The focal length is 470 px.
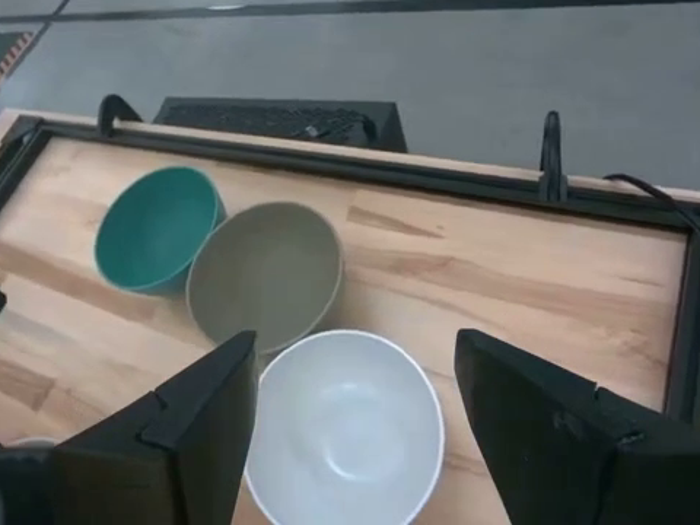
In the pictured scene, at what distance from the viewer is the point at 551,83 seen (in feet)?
5.212

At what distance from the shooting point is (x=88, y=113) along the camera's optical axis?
7.364ft

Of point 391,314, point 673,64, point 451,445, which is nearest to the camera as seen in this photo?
point 451,445

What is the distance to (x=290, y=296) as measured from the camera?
0.453 m

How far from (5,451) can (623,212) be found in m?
0.477

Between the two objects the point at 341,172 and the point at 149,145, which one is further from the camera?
the point at 149,145

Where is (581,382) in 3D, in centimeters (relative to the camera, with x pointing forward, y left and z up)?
(7.9, -3.7, -2.0)

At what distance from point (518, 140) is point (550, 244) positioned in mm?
1188

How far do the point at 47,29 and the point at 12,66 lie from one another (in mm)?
318

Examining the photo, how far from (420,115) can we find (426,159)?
4.066 feet

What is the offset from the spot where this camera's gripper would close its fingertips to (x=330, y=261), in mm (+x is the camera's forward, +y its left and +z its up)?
(314, 20, 20)

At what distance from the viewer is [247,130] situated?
997 millimetres

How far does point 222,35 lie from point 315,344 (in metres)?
2.268

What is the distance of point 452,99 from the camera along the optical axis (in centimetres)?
166.8

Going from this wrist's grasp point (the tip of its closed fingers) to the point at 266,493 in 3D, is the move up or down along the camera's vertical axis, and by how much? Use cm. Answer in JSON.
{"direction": "down", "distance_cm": 14.9}

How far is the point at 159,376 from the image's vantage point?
47.9 cm

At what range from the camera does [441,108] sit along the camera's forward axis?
1661 mm

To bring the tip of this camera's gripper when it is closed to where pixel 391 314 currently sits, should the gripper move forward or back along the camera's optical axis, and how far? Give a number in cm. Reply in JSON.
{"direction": "forward", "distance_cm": 33.7}

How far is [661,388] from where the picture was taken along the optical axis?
0.367 meters

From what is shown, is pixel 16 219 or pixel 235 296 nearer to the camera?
pixel 235 296

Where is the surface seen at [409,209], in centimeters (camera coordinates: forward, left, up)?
(49.4, -6.0, 5.5)

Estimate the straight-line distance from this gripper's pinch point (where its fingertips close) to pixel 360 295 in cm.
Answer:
35.4

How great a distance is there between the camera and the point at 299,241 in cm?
45.3

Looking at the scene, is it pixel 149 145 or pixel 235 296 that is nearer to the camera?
pixel 235 296

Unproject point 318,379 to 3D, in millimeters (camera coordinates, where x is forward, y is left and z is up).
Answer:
(390, 26, -97)

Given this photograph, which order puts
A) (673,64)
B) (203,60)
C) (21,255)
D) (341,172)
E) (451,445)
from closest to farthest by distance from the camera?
(451,445) → (341,172) → (21,255) → (673,64) → (203,60)

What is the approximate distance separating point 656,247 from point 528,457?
0.407 meters
